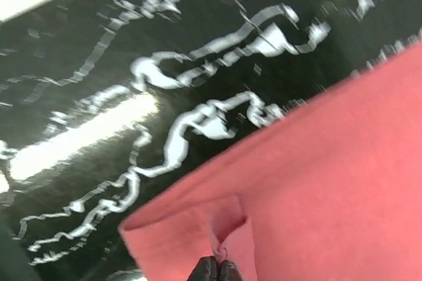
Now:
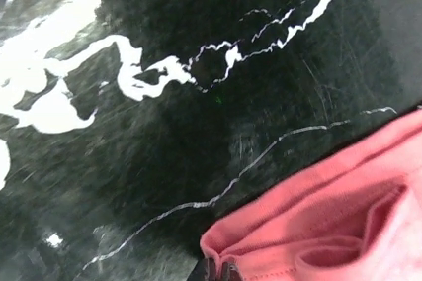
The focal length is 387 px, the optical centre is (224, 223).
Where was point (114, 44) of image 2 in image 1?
[249, 96]
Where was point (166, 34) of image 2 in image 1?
[275, 94]
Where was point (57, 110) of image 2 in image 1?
[217, 127]
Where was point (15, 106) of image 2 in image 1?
[196, 122]
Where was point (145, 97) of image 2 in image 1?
[261, 124]
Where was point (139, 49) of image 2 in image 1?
[261, 101]
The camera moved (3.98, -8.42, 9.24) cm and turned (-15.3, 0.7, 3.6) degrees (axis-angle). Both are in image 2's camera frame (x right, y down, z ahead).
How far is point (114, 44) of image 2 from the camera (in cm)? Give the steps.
In image 1: (249, 96)
Lens distortion: small
Without the rotation = (249, 96) rotated by (15.3, -0.7, -3.6) degrees = (235, -34)
Shift in x = 235 - 114 = 121 px
Pixels from centre = 235 - 224 = 11 px
Depth = (focal length × move right - pixels from centre × move ahead) / shift = (387 × 3.98 - 11 × 9.24) / 121 = (1540.26 - 101.64) / 121 = 1438.62 / 121 = 11.9 cm
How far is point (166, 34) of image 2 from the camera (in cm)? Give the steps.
In image 1: (275, 94)
Lens distortion: small
Without the rotation = (275, 94) rotated by (15.3, -0.7, -3.6) degrees = (264, -38)
Shift in x = 264 - 166 = 98 px
Pixels from centre = 264 - 224 = 40 px
Depth = (focal length × move right - pixels from centre × move ahead) / shift = (387 × 3.98 - 40 × 9.24) / 98 = (1540.26 - 369.6) / 98 = 1170.66 / 98 = 11.9 cm
